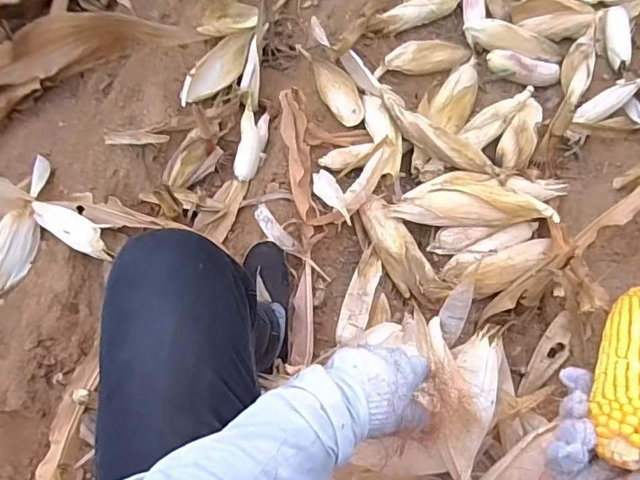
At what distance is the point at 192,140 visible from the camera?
3.310 feet

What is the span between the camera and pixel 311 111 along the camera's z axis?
111.3 cm

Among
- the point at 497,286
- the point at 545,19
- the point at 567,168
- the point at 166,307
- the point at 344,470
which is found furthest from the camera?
the point at 545,19

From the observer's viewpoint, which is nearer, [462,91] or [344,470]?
[344,470]

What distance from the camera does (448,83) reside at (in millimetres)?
1080

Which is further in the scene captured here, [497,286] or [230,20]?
[230,20]

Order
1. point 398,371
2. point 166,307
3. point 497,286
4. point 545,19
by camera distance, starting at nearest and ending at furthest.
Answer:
point 166,307, point 398,371, point 497,286, point 545,19

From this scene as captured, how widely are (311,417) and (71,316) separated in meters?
0.65

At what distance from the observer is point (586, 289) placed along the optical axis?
28.36 inches

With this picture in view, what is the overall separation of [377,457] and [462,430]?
0.14 metres

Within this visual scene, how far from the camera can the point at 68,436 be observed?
749 millimetres

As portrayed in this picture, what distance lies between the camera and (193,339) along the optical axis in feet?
1.41

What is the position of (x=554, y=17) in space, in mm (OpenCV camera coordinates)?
(572, -543, 1190)

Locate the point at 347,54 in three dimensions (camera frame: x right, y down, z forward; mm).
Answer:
(63, -420, 1111)

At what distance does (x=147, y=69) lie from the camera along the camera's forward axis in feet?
3.56

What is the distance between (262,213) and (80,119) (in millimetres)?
463

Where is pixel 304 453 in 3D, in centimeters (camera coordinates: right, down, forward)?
(-1.3, 17.5, 40.2)

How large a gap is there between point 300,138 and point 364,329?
403 millimetres

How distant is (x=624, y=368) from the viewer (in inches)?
15.64

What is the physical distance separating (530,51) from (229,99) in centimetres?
71.9

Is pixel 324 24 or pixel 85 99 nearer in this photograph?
pixel 85 99

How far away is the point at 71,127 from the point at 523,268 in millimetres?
989

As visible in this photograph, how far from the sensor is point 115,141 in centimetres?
97.2
